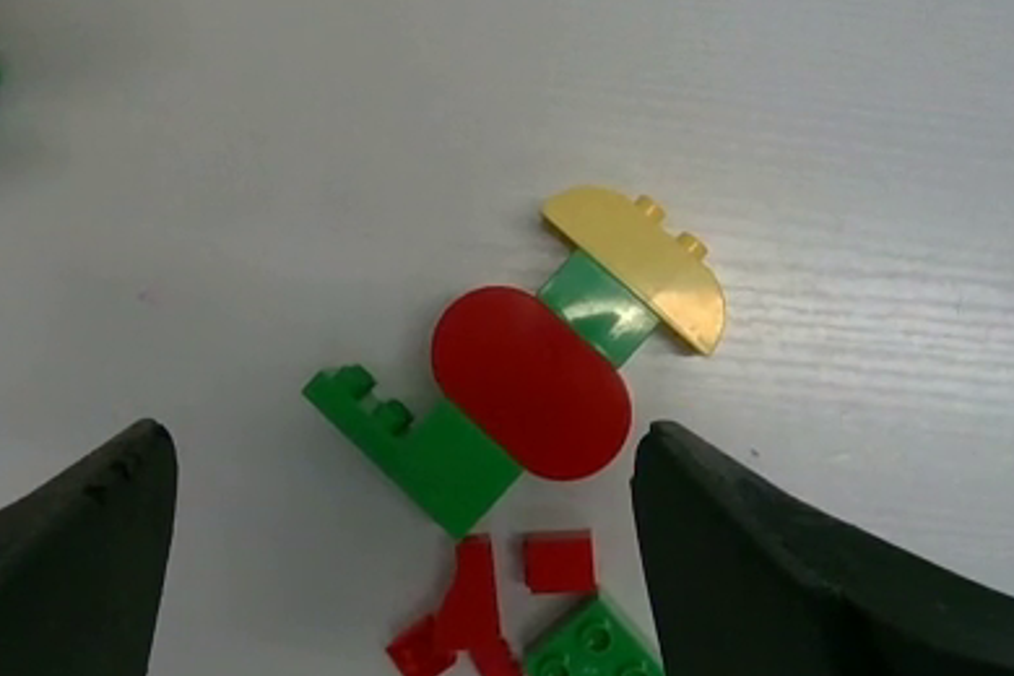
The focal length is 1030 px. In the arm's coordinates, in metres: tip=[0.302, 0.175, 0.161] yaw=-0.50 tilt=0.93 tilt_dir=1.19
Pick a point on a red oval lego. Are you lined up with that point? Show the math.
Red oval lego: at (510, 362)
Spot straight below the gripper: (490, 408)
Error right in the image ~ 0.006 m
Error up in the image ~ 0.012 m
Image right, in the arm's axes = (cos(yaw), sin(yaw)) = (cos(-0.50), sin(-0.50)) = (0.878, -0.479)
Image up, in the arm's axes = (-sin(yaw), cos(yaw)) = (0.479, 0.878)
Move = error right * image right + error up * image up = 0.006 * (0.878, -0.479) + 0.012 * (0.479, 0.878) = (0.011, 0.008) m
Target = tip + move = (0.302, 0.175) + (0.011, 0.008) = (0.313, 0.183) m
Length of the move = sqrt(0.011**2 + 0.008**2) = 0.014 m
Lined up (within 0.02 m)? 0.014 < 0.02, so yes
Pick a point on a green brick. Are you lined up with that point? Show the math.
Green brick: at (591, 666)
Spot straight below the gripper: (490, 408)
Error right in the image ~ 0.026 m
Error up in the image ~ -0.076 m
Image right, in the arm's axes = (cos(yaw), sin(yaw)) = (cos(-0.50), sin(-0.50)) = (0.878, -0.479)
Image up, in the arm's axes = (-sin(yaw), cos(yaw)) = (0.479, 0.878)
Move = error right * image right + error up * image up = 0.026 * (0.878, -0.479) + (-0.076) * (0.479, 0.878) = (-0.014, -0.079) m
Target = tip + move = (0.302, 0.175) + (-0.014, -0.079) = (0.288, 0.096) m
Length of the move = sqrt((-0.014)**2 + (-0.079)**2) = 0.080 m
Lined up (within 0.02 m)? 0.080 >= 0.02, so no
